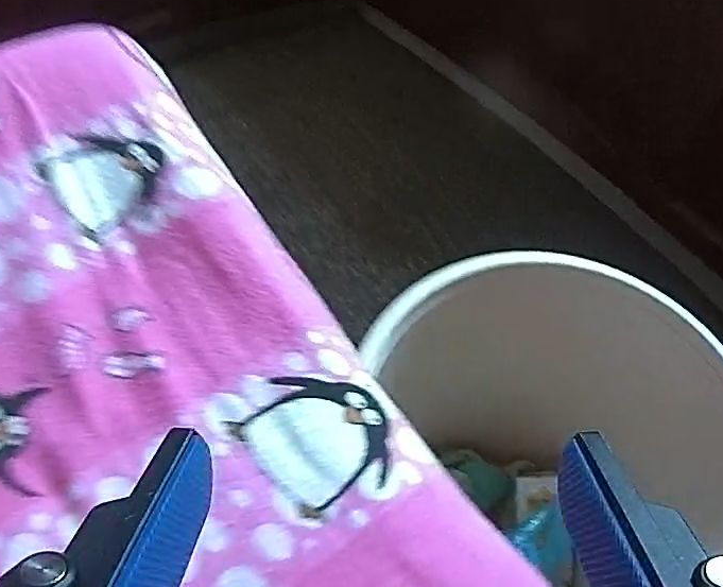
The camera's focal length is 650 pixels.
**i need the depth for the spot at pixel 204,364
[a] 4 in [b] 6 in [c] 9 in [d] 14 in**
[c]

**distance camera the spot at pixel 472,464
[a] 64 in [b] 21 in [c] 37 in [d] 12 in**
[b]

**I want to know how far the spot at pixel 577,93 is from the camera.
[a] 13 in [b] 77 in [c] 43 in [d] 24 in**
[c]

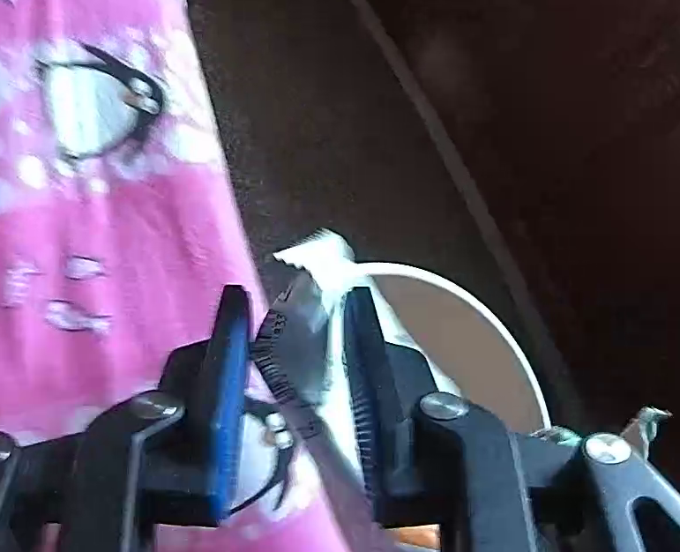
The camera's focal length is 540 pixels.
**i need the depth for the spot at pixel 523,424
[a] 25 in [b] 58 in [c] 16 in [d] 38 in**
[c]

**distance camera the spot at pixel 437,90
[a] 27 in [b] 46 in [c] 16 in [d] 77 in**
[b]

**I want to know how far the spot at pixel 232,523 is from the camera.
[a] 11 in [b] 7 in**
[b]

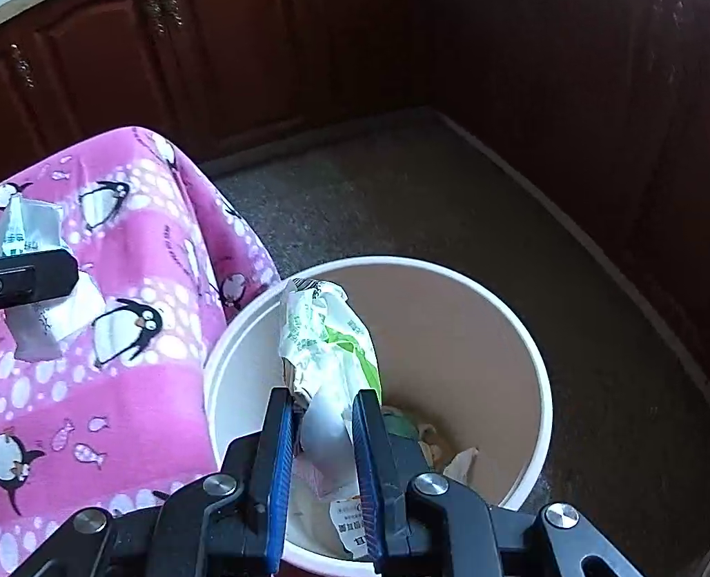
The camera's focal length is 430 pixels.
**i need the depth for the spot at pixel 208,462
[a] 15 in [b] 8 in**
[b]

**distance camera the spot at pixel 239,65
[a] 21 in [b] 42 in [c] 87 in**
[b]

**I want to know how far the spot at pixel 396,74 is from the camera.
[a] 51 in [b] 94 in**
[a]

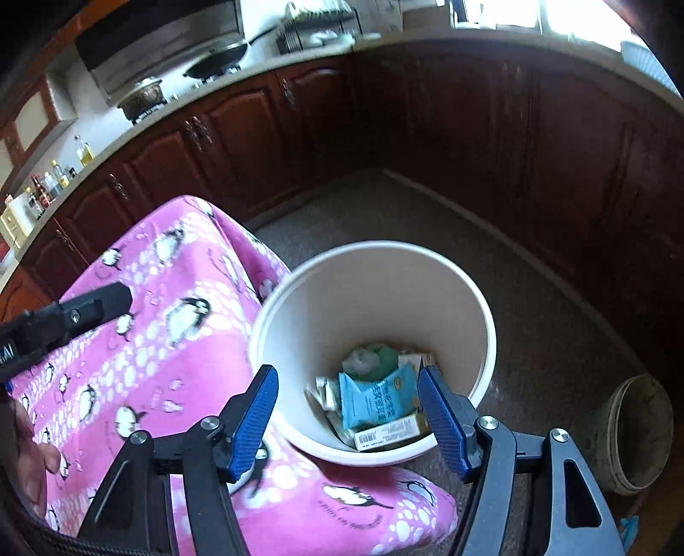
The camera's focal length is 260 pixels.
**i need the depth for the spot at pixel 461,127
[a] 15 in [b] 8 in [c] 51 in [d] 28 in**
[d]

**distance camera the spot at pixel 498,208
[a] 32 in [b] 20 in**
[a]

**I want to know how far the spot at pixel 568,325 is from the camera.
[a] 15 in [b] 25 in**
[b]

